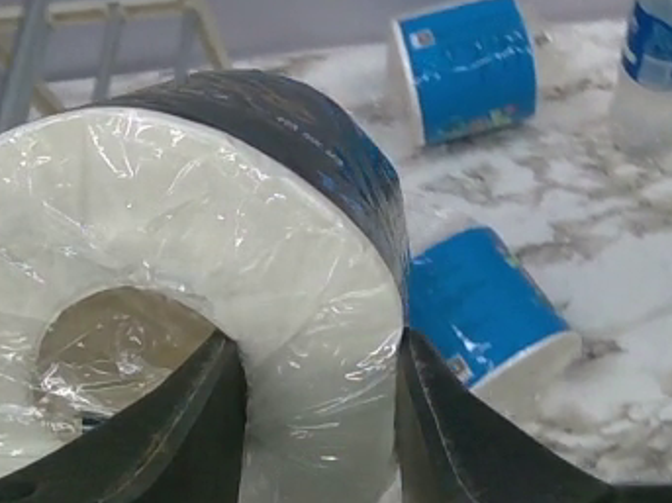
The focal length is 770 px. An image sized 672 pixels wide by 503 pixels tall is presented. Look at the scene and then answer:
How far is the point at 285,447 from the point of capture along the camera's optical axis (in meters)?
0.145

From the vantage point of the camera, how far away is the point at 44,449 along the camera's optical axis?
149 millimetres

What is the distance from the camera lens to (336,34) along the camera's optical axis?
0.758 metres

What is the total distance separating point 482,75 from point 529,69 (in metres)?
0.038

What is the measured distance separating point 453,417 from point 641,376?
0.532 metres

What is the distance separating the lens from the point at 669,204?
24.98 inches

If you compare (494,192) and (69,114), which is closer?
(69,114)

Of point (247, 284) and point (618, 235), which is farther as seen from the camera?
point (618, 235)

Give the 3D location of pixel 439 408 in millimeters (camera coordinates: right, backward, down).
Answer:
(14, -101, 21)

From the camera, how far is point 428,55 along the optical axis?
0.613 meters

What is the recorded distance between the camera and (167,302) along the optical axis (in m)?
0.138

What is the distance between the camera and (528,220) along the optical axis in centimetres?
65.0

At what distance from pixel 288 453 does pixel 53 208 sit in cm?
6.2

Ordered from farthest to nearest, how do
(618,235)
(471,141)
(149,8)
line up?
(471,141), (618,235), (149,8)

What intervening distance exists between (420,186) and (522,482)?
0.614m

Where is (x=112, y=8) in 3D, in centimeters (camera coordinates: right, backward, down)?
(-16.5, -56.7, -17.9)

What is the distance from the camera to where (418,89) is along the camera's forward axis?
2.015 ft

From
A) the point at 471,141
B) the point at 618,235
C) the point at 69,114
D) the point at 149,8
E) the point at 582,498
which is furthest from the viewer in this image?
the point at 471,141

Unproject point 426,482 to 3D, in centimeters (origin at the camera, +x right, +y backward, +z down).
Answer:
(1.1, -9.2, 2.8)

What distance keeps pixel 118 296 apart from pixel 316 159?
44 millimetres

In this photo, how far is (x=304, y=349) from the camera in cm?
13.8

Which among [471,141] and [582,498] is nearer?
[582,498]

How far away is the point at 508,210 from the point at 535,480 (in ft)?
1.961
